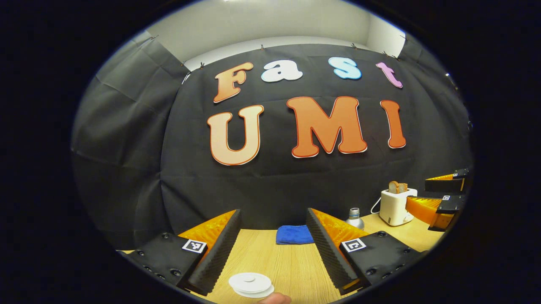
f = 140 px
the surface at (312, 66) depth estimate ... 0.598 m
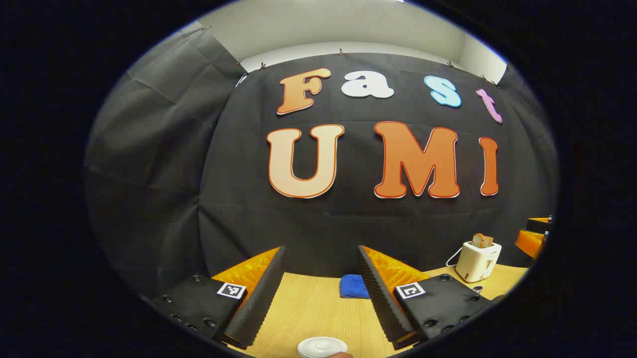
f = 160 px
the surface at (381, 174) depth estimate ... 0.525 m
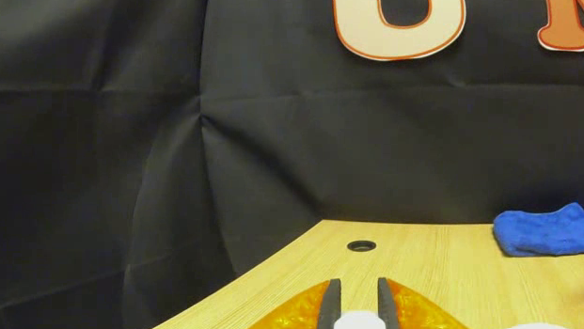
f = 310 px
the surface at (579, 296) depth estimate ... 0.208 m
